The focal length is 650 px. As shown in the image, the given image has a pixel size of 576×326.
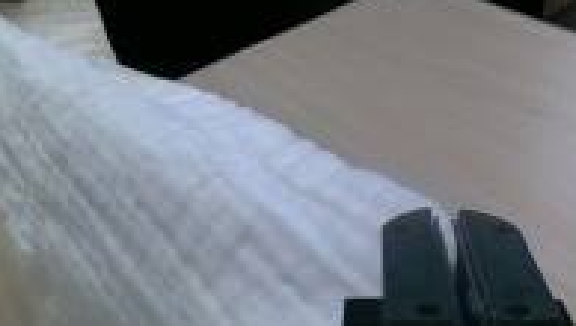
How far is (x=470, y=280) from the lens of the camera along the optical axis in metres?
0.09

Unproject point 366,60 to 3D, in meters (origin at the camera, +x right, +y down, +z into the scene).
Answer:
(0.068, -0.086, 0.553)

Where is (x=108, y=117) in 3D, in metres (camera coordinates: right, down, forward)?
(-0.051, -0.013, 0.199)

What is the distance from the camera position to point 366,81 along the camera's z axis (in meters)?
0.53

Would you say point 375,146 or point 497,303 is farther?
point 375,146

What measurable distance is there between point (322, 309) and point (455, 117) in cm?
33.6

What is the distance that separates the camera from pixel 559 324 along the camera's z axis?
72 mm

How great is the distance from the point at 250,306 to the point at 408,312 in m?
0.09

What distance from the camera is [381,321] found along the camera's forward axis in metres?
0.08

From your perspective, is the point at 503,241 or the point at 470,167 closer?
the point at 503,241

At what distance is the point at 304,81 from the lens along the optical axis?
54.7 centimetres

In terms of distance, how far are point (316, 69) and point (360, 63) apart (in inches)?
1.50

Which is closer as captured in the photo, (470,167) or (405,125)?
(470,167)

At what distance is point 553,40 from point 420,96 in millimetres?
128

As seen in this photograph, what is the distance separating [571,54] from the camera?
1.602ft

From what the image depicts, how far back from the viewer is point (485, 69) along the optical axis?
19.60 inches

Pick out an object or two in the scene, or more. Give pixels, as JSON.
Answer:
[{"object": "cloth", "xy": [161, 300]}]

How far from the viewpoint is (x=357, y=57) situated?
559mm
